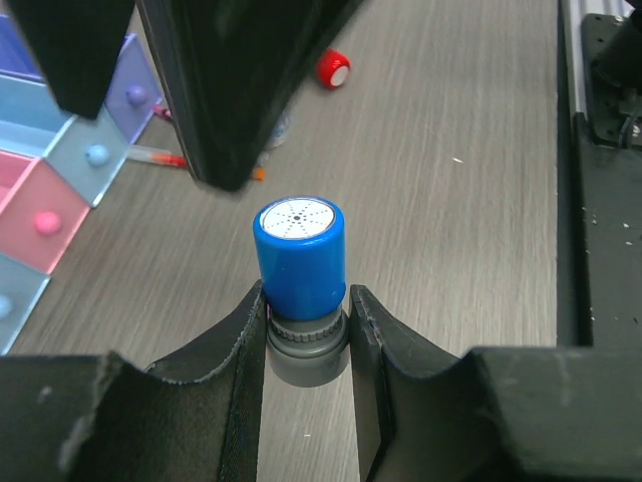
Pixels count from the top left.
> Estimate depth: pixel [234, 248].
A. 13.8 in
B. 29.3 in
A
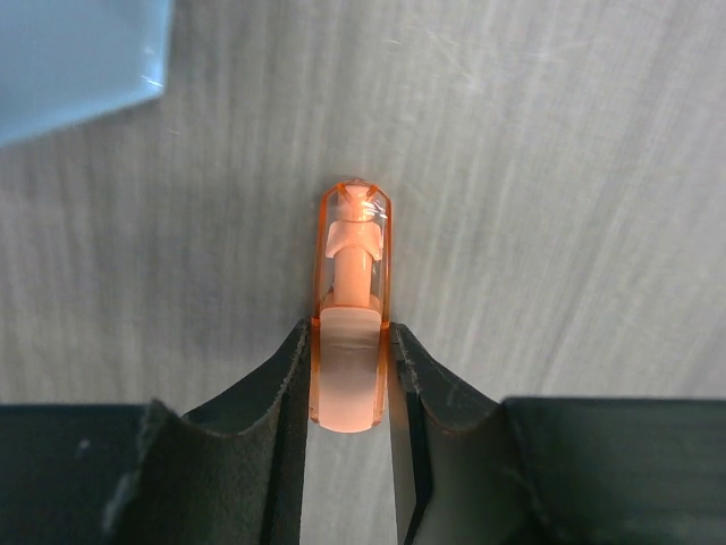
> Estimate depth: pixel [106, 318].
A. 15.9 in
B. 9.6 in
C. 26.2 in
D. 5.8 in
D
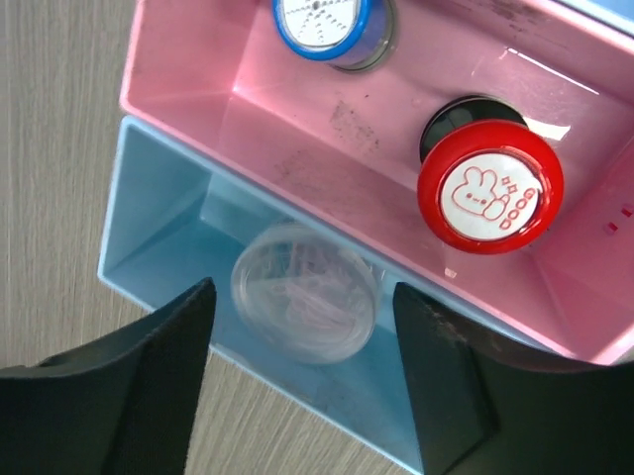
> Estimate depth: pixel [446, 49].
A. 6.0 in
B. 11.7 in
A
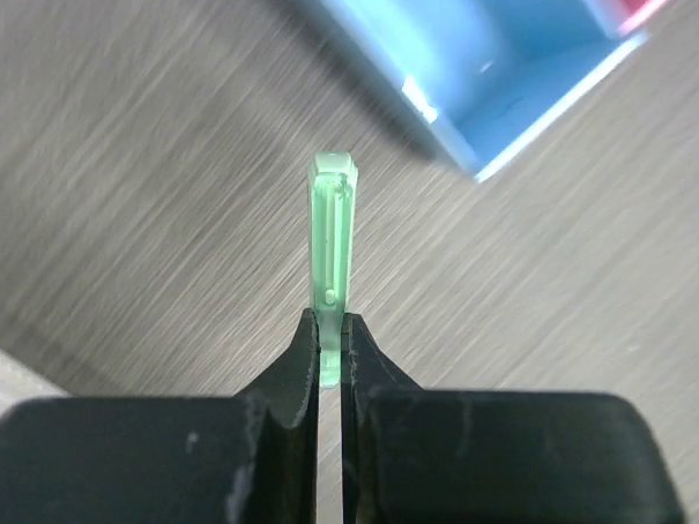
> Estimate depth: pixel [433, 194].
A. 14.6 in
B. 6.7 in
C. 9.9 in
C
